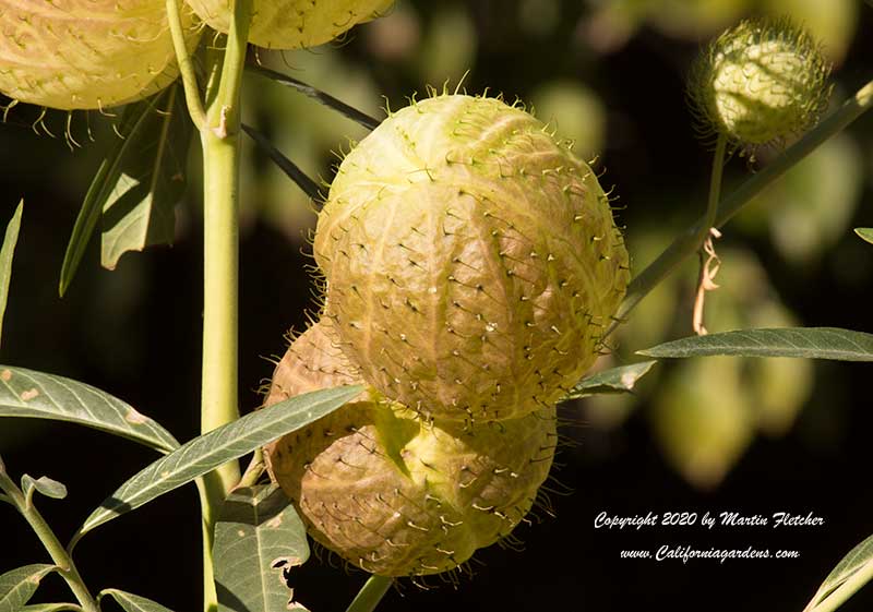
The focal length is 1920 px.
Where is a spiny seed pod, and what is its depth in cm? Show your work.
Position in the image: (468, 259)
Edges: (416, 105), (521, 412)
Size in the image = √((521 − 416)² + (412 − 105)²) = 324 px
Real size ≈ 6.2 cm
Distance = focal length × real size / size in the image = 1920 × 6.2 / 324 = 36.7 cm
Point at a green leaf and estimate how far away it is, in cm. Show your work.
Position in the image: (217, 451)
Edges: (78, 531), (359, 385)
Size in the image = √((359 − 78)² + (531 − 385)²) = 317 px
Real size ≈ 6.2 cm
Distance = focal length × real size / size in the image = 1920 × 6.2 / 317 = 37.6 cm
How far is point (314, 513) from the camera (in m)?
0.395
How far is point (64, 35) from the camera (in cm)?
39.1
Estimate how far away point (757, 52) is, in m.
0.462
